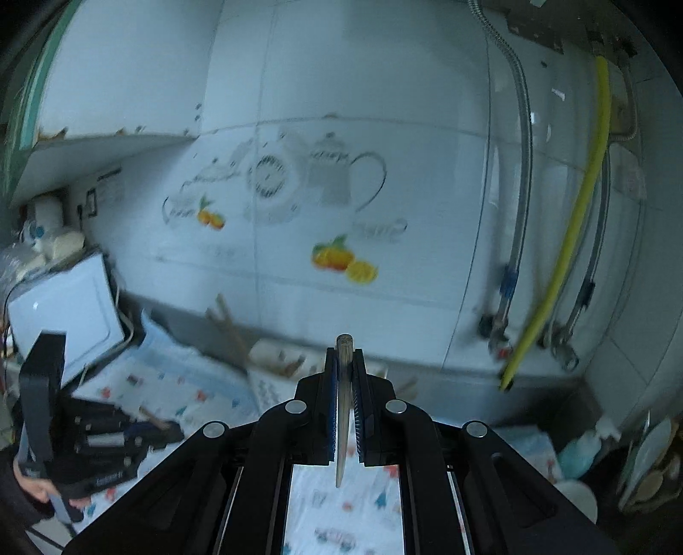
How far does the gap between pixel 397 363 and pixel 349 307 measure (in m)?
0.124

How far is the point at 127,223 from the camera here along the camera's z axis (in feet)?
1.540

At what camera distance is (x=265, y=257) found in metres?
0.408

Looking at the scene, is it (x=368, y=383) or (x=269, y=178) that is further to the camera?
(x=269, y=178)

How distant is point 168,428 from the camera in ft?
0.594

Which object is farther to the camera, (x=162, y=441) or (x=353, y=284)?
(x=353, y=284)

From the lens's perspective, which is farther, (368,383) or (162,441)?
(162,441)

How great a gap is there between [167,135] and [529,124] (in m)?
0.494

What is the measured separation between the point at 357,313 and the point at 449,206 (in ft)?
0.688

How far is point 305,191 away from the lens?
13.85 inches

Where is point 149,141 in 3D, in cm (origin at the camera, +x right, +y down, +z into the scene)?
(-31.2, -24.3, 29.2)

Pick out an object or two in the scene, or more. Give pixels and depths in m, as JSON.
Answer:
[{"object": "caddy", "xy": [278, 359], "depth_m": 0.392}]

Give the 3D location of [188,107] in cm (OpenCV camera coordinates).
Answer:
(-25.0, -30.1, 29.9)

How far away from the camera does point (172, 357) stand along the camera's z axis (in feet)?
1.641

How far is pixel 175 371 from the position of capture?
478 millimetres

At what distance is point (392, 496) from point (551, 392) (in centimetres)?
34.0

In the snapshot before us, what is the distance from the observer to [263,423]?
6.8cm

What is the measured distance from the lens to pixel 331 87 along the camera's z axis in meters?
0.283
